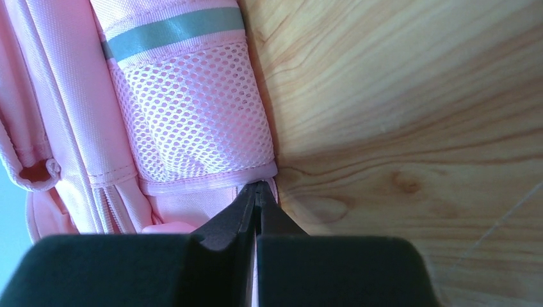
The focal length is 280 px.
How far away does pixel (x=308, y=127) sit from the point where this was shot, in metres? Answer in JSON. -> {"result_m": 0.114}
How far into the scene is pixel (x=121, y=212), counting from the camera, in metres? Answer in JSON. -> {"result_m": 0.154}
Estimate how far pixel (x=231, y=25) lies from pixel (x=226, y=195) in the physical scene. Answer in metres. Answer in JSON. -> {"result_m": 0.082}
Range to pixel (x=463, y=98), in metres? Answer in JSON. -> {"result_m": 0.063}
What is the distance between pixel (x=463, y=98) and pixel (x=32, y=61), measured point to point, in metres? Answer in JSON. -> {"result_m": 0.184}
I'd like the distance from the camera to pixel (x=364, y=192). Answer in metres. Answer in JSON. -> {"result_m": 0.100}
